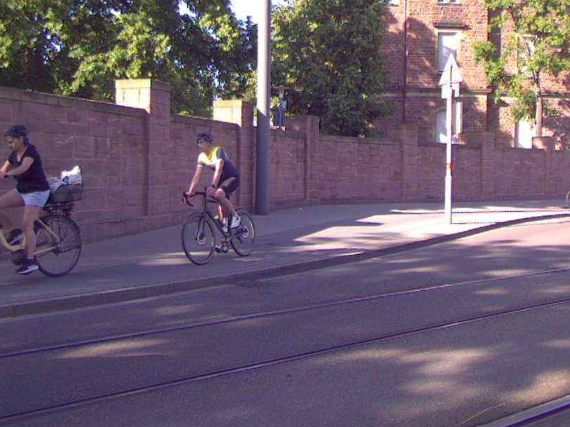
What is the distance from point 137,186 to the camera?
12706 mm

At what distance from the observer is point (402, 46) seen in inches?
1696

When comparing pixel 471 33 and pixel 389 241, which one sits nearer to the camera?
pixel 389 241

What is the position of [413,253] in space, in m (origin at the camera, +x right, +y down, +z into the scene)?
(2.16, 0.63, 11.84)

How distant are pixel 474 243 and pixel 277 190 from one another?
722 cm

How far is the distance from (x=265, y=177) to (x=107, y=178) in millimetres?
7168

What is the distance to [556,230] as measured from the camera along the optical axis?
1581 centimetres

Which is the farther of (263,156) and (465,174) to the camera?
(465,174)

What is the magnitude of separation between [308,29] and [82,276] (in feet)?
65.8

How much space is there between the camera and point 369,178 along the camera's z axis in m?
23.4

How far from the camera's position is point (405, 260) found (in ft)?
35.7

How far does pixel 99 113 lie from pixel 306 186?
1050 cm

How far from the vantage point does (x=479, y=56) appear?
4329 cm

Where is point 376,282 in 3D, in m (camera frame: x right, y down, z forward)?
(1.16, 0.84, 8.95)

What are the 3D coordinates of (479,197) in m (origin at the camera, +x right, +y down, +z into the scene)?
(7.23, -0.57, 26.04)

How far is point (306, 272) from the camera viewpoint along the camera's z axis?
9.61 m

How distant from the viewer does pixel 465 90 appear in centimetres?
4341

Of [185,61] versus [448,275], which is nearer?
[448,275]

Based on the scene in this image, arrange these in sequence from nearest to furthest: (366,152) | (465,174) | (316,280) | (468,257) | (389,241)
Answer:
(316,280) < (468,257) < (389,241) < (366,152) < (465,174)

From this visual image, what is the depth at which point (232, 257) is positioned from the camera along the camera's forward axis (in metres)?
9.98

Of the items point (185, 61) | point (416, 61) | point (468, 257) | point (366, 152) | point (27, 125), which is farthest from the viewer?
point (416, 61)

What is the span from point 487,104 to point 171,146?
3437 cm

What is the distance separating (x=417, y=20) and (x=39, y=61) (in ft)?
74.4
